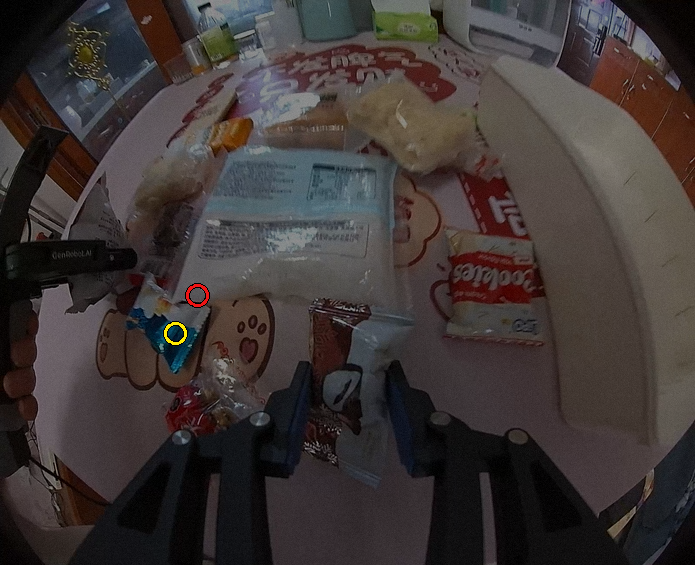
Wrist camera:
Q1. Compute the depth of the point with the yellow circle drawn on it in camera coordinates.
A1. ~14.8 cm

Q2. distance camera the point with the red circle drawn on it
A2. ~14.8 cm

